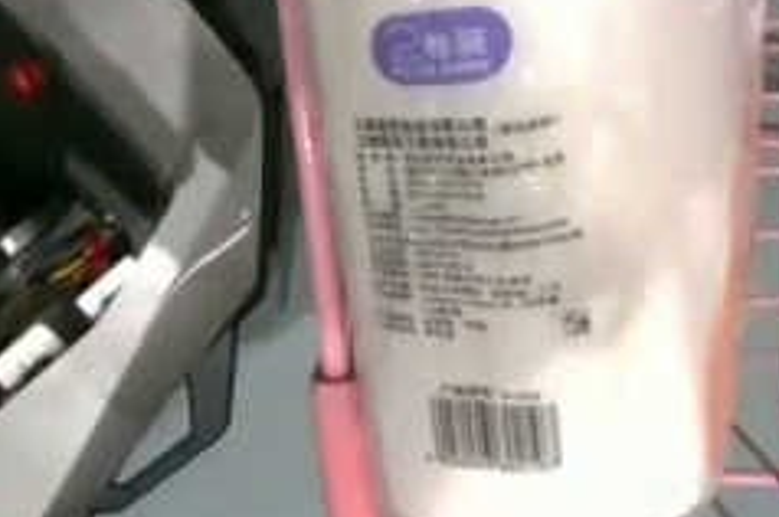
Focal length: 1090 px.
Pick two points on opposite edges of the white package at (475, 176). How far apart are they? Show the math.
True size ≈ 8.0 cm
Opposite edges: (328, 176), (747, 176)
Apparent size = 747 - 328 = 419 px
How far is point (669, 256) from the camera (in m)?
0.200
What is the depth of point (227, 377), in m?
0.848
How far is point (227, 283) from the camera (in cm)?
80.2
